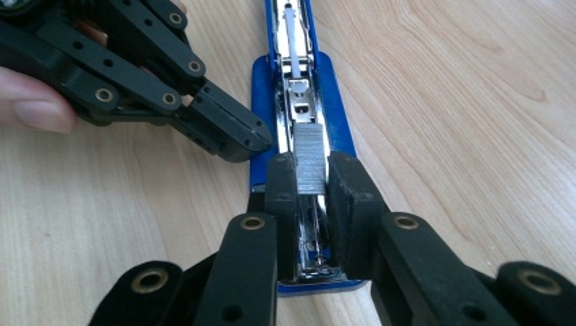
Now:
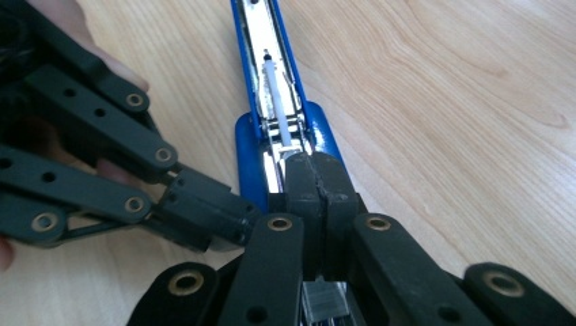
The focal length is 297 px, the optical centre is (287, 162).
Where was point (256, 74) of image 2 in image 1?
[276, 18]
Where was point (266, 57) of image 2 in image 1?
[287, 5]
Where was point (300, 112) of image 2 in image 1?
[311, 53]
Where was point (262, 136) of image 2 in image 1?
[276, 69]
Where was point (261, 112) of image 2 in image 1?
[277, 49]
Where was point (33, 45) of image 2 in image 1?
out of view
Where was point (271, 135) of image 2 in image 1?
[283, 71]
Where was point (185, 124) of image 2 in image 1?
[208, 61]
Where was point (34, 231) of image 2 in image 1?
[97, 99]
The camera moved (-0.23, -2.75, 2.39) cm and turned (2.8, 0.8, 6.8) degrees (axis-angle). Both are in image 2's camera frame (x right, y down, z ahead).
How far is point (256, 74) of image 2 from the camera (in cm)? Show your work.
In image 1: (276, 18)
Lens distortion: small
Without the rotation = (276, 18) rotated by (-2.8, -0.8, -6.8) degrees = (256, 38)
Shift in y = 38 − 74 = -36 px
Pixels from centre = 38 − 162 = -124 px
Depth = (focal length × move down − pixels from centre × move ahead) ÷ shift = (297 × (-2.75) − (-124) × 2.39) ÷ (-36) = (-816.75 − (-296.36)) ÷ (-36) = -520.39 ÷ (-36) = 14.5 cm
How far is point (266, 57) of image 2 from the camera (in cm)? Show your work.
In image 1: (287, 5)
Lens distortion: small
Without the rotation = (287, 5) rotated by (-2.8, -0.8, -6.8) degrees = (266, 24)
Shift in y = 24 − 57 = -33 px
Pixels from centre = 24 − 162 = -138 px
Depth = (focal length × move down − pixels from centre × move ahead) ÷ shift = (297 × (-2.75) − (-138) × 2.39) ÷ (-33) = (-816.75 − (-329.82)) ÷ (-33) = -486.93 ÷ (-33) = 14.8 cm
